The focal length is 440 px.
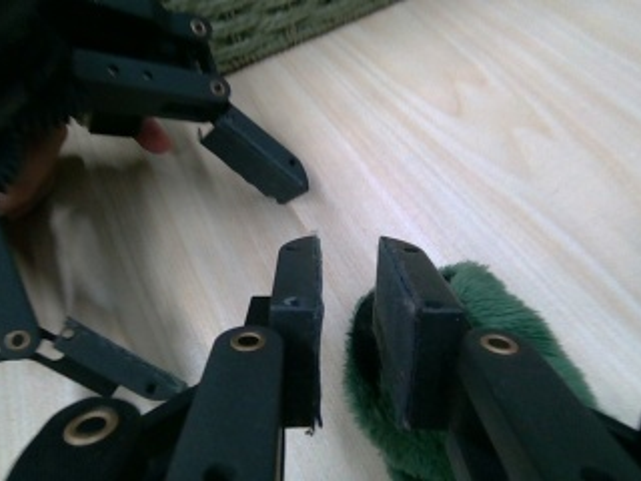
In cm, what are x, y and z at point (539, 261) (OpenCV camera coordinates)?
(7.7, 0.7, 15.6)

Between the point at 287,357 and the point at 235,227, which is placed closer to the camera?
the point at 287,357

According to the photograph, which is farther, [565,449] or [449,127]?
[449,127]

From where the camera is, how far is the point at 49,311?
0.169 metres

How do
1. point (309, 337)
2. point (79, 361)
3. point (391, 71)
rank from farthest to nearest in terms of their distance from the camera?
1. point (391, 71)
2. point (79, 361)
3. point (309, 337)

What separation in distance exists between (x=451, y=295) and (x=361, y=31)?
0.196 metres

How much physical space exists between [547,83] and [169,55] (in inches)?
6.36

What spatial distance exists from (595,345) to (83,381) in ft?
0.512

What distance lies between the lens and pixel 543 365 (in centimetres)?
6.5

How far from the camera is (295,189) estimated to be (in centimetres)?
16.7

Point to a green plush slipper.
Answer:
[491, 301]

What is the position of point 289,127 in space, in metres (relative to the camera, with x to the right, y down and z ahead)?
(-0.015, -0.053, 0.204)

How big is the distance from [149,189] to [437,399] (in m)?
0.162

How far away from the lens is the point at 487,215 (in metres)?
0.167

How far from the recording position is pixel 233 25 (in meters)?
0.206

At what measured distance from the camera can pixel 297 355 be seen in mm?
74

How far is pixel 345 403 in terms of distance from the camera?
0.139 m

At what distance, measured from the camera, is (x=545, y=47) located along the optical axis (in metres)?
0.209
